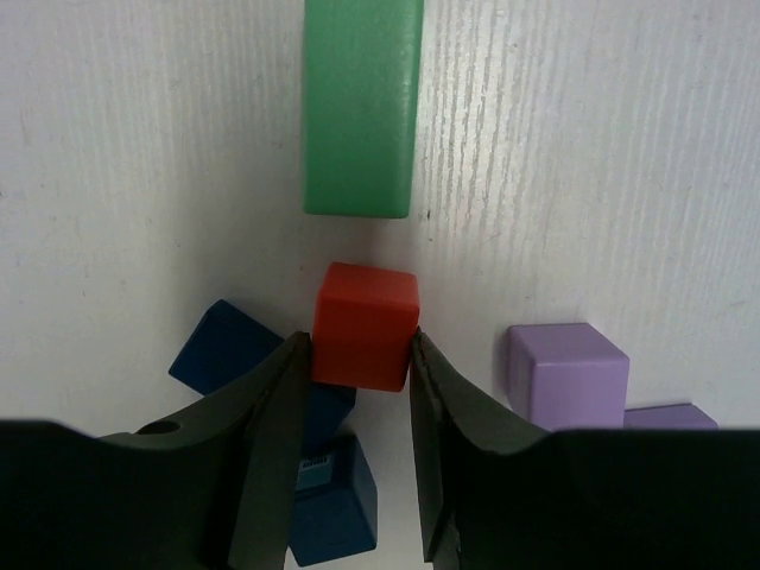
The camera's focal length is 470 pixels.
If the camera turned away from the lilac cube at pixel 568,374 by mistake, from which edge of the view would the lilac cube at pixel 568,374 leave, left or right?

right

Of the lilac cube at pixel 568,374 and the red-orange cube at pixel 366,327, how many sit further left in the photo than the red-orange cube at pixel 366,327: one or none?

none

